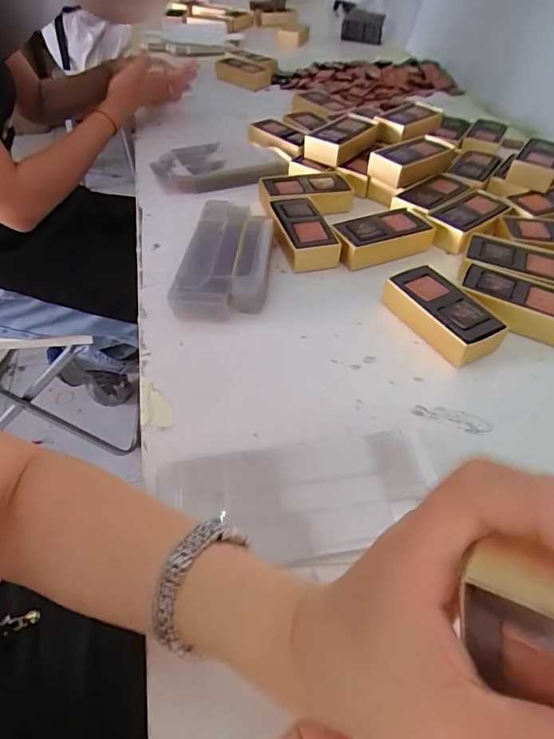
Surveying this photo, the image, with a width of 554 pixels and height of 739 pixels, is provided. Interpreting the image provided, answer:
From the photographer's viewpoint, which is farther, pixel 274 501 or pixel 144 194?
pixel 144 194

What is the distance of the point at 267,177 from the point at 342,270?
185 mm

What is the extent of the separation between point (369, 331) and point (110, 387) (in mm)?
907

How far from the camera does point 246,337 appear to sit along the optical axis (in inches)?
17.60

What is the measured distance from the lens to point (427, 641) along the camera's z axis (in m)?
0.137

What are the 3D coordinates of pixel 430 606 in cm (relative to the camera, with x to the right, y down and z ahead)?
(4.6, 7.0, 13.6)

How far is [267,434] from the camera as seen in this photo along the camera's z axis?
0.371 metres

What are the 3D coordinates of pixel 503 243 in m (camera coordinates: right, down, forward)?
(0.259, -0.145, 0.526)

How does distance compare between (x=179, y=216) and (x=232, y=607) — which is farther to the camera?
(x=179, y=216)

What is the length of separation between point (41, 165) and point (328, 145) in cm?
38.0

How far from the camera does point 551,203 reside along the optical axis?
595 millimetres

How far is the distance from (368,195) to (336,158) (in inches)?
2.60

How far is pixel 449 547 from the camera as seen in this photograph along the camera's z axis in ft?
0.423

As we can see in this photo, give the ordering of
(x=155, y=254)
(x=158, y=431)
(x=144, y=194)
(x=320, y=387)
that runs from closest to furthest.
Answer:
(x=158, y=431)
(x=320, y=387)
(x=155, y=254)
(x=144, y=194)

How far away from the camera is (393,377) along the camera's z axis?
40.9 cm

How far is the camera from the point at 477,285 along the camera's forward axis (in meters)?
0.465

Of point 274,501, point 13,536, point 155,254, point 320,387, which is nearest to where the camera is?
point 13,536

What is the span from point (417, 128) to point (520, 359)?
1.411ft

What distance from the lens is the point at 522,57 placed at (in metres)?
0.822

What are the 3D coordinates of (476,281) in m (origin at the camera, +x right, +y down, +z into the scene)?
(0.205, -0.090, 0.470)

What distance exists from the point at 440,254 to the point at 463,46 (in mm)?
847

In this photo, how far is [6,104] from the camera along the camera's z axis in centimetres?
71.7
